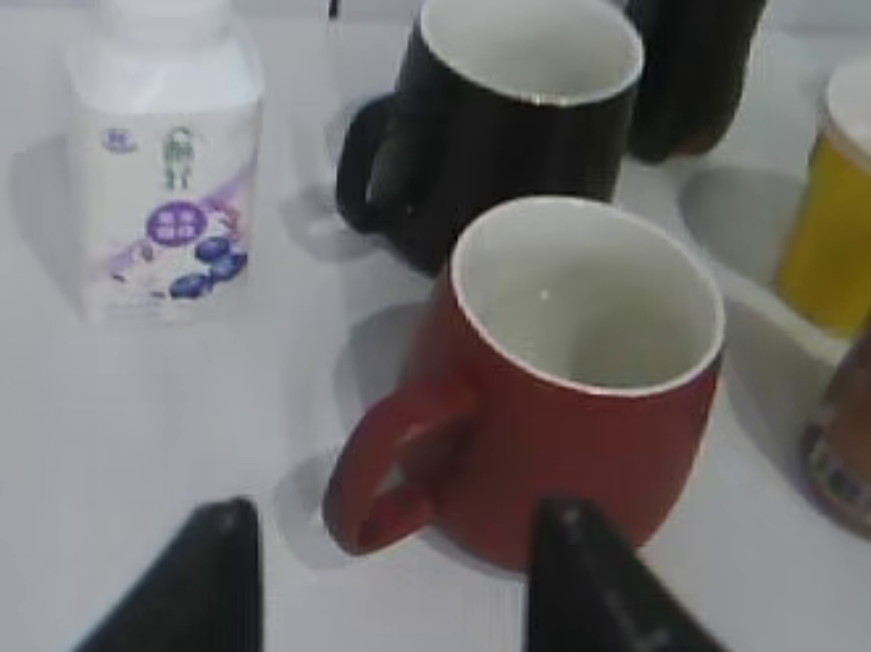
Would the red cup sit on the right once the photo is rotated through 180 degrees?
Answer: no
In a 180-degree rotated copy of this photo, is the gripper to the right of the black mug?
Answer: yes
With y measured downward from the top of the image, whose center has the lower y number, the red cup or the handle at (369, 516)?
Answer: the red cup
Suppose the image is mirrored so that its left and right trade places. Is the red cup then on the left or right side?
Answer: left
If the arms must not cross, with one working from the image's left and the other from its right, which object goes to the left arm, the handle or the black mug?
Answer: the handle
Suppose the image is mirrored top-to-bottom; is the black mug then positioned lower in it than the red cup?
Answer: yes
